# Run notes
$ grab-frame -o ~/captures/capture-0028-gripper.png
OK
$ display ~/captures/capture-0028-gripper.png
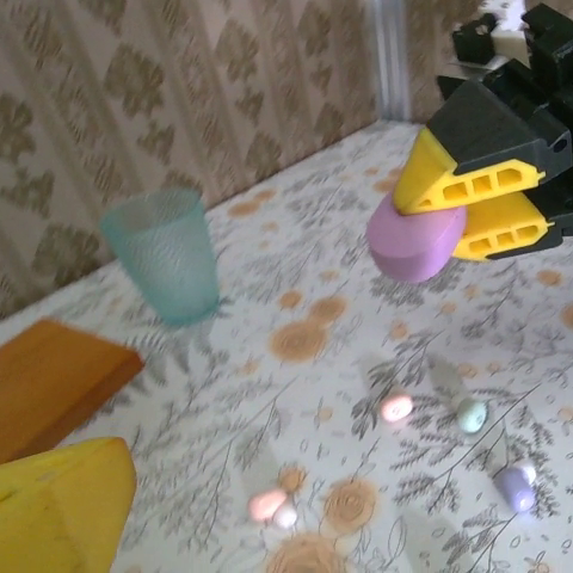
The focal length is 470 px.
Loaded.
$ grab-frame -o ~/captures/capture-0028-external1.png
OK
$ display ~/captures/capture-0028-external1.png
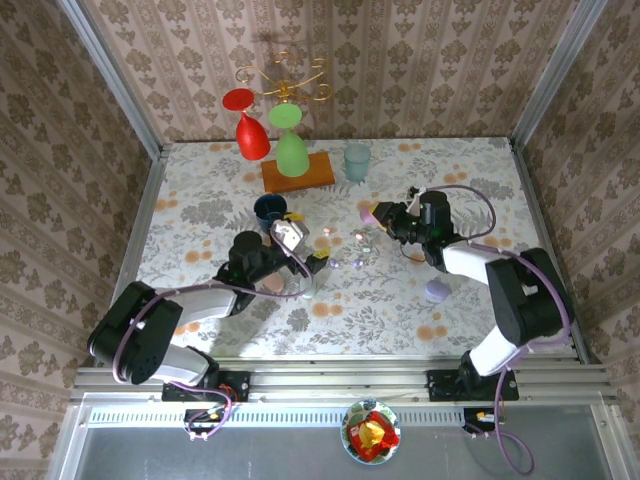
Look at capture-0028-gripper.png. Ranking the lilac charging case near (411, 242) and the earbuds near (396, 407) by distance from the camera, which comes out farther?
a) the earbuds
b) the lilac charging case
a) the earbuds
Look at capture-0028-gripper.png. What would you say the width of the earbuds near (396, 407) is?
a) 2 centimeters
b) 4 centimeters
a) 2 centimeters
